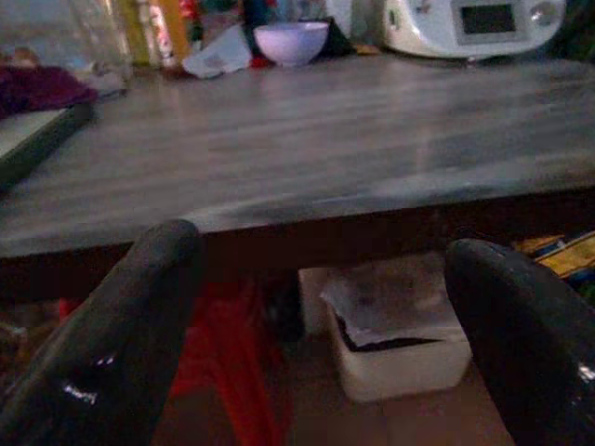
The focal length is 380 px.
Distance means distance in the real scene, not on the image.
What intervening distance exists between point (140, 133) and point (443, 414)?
839mm

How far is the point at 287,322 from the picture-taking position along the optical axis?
95.8 centimetres

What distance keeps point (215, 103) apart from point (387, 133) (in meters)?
0.241

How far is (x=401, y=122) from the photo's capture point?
396 mm

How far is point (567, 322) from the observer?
0.062 m

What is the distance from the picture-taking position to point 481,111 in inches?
16.18

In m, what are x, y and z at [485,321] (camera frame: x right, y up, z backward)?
(0.040, -0.021, -0.082)

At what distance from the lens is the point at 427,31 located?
0.593m

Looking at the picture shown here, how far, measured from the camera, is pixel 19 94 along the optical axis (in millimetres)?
426

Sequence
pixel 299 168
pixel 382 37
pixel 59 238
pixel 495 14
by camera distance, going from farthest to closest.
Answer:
pixel 382 37, pixel 495 14, pixel 299 168, pixel 59 238

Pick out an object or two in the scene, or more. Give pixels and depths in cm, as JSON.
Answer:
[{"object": "white box", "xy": [400, 325], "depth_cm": 73.7}]

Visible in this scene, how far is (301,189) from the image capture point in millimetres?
290

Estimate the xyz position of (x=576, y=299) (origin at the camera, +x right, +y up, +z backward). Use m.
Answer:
(0.050, -0.013, -0.067)

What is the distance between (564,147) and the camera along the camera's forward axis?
32.7 cm

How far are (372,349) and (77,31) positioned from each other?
786mm

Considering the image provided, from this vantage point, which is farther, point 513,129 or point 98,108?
point 98,108

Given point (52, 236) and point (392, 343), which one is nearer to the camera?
point (52, 236)

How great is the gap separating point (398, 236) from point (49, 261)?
25.0 cm
